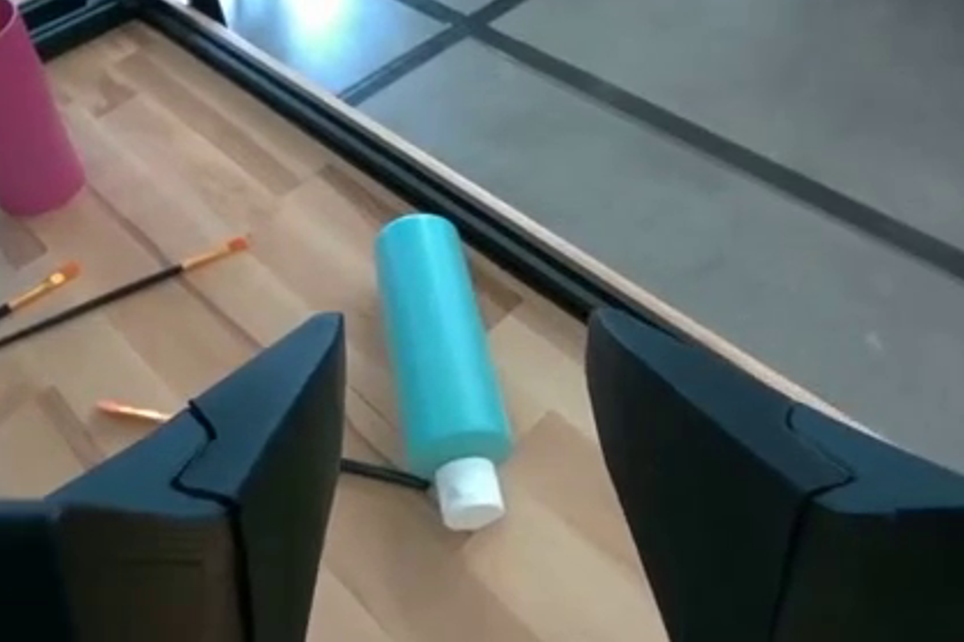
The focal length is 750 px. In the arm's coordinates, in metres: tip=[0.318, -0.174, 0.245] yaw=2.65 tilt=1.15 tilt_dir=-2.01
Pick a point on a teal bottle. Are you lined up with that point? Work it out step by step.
Teal bottle: pixel (449, 399)
Going straight down, the gripper lands: below the image
Gap right in the image ≈ -0.018 m
Gap up in the image ≈ 0.118 m
Image right, in the arm's axes = (cos(yaw), sin(yaw)) = (cos(2.65), sin(2.65)) = (-0.882, 0.472)
Image up, in the arm's axes = (-sin(yaw), cos(yaw)) = (-0.472, -0.882)
Move = gap right × image right + gap up × image up = -0.018 × (-0.882, 0.472) + 0.118 × (-0.472, -0.882) = (-0.040, -0.113) m
New position = tip + move = (0.318, -0.174) + (-0.040, -0.113) = (0.278, -0.287) m
Length of the move = √((-0.040)² + (-0.113)²) = 0.120 m
Lined up (within 0.02 m)? 0.120 ≥ 0.02, so no
